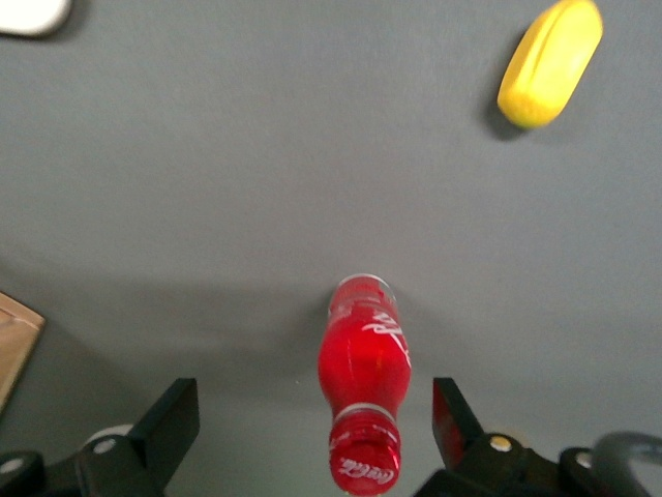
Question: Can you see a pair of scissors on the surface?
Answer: No, there are no scissors in view.

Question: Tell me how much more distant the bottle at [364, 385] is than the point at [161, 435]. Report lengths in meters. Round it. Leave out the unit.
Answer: 0.06

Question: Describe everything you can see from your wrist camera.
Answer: A plain grey surface holds a red bottle with white lettering, which lies between two black gripper fingers at the bottom of the view. A rounded, elongated yellow object sits at the upper right. Part of a white object shows in the top left corner, and part of a brown object shows at the left edge.

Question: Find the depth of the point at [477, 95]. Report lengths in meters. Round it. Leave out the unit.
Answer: 0.30

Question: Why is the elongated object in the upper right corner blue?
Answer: It isn't blue; it's yellow.

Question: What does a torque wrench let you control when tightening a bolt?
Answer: How much twisting force is applied.

